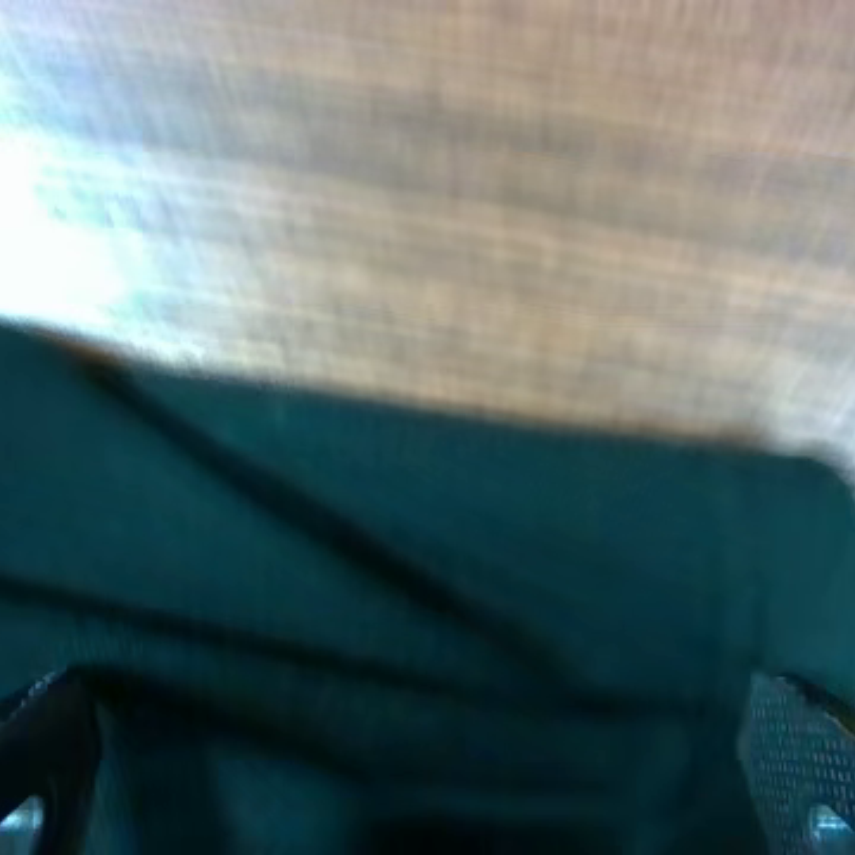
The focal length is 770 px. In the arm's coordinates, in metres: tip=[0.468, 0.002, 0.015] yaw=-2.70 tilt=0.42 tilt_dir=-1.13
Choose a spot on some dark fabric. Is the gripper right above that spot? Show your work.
Dark fabric: at (476, 604)
Where the gripper would land: (438, 657)
Error right in the picture ≈ 0.005 m
Error up in the picture ≈ 0.009 m
Picture right, in the arm's axes = (cos(yaw), sin(yaw)) = (cos(-2.70), sin(-2.70)) = (-0.904, -0.427)
Picture up, in the arm's axes = (-sin(yaw), cos(yaw)) = (0.427, -0.904)
Move = error right × picture right + error up × picture up = 0.005 × (-0.904, -0.427) + 0.009 × (0.427, -0.904) = (-0.001, -0.010) m
Target = tip + move = (0.468, 0.002) + (-0.001, -0.010) = (0.467, -0.008) m
Length of the move = √((-0.001)² + (-0.010)²) = 0.010 m
Lined up (within 0.02 m)? 0.010 < 0.02, so yes
